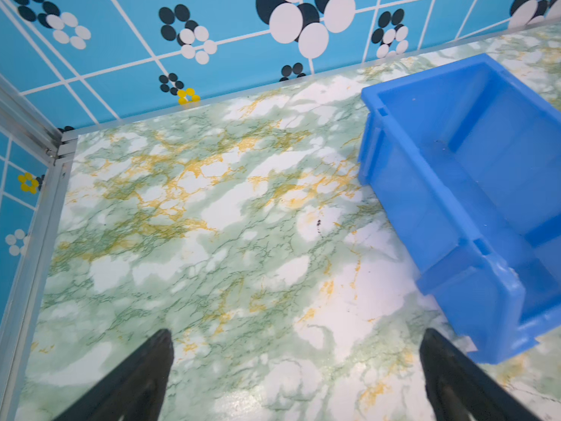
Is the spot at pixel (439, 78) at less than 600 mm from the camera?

Yes

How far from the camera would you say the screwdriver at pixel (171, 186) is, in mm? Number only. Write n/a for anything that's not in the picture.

n/a

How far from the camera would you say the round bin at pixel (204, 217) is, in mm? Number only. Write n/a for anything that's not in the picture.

n/a

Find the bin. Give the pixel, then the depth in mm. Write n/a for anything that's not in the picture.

(497, 190), 287 mm

